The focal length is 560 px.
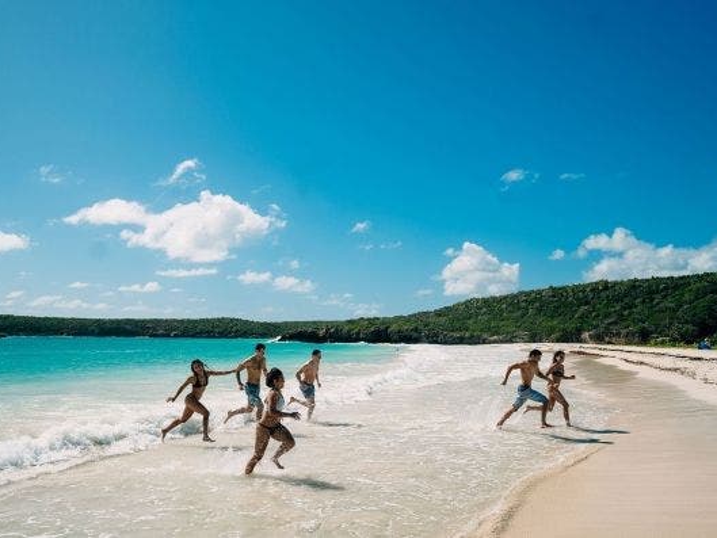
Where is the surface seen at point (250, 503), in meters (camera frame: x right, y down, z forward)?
(-1.44, 3.11, 7.40)

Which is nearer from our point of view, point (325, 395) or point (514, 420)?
point (514, 420)

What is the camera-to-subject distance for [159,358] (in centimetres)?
5183

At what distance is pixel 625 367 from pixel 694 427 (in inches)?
918

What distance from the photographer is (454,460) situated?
981cm

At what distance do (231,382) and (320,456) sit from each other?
16043mm

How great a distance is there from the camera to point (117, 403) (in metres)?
17.7

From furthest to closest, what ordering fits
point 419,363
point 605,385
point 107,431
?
1. point 419,363
2. point 605,385
3. point 107,431

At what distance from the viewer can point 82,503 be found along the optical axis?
752 cm

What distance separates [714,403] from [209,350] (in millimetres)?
70070

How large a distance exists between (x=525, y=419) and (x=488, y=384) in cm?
1003

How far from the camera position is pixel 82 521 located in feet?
22.3

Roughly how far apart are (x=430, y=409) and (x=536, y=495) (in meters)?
9.08

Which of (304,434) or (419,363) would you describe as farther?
(419,363)

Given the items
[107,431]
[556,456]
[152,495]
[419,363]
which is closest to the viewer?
[152,495]

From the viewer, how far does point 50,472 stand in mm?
9371

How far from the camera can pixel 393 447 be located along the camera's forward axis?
35.8ft

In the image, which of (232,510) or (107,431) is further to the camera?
(107,431)

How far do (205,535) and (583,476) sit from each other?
209 inches

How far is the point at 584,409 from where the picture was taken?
619 inches

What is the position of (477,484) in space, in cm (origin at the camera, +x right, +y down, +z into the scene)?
(174, 315, 826)

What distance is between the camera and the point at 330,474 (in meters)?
8.86

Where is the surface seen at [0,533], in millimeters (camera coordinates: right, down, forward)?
(-4177, 3088, 6414)
